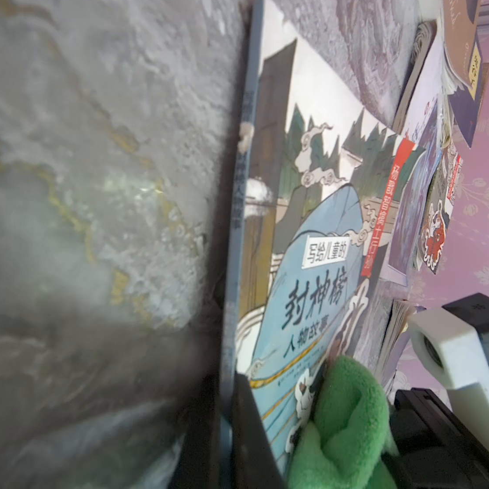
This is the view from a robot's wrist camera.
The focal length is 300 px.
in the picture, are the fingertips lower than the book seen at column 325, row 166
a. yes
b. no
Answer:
a
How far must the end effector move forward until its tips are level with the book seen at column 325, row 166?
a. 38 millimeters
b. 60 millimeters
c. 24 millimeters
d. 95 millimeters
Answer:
b
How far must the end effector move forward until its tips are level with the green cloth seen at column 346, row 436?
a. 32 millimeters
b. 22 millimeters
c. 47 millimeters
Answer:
a
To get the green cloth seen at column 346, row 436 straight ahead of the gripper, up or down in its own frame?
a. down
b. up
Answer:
a
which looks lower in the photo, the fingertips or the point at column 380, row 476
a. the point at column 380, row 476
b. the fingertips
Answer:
a
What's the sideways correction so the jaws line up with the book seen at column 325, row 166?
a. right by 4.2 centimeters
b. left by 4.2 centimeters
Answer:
a
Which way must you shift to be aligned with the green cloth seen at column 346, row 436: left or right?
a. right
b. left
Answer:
a
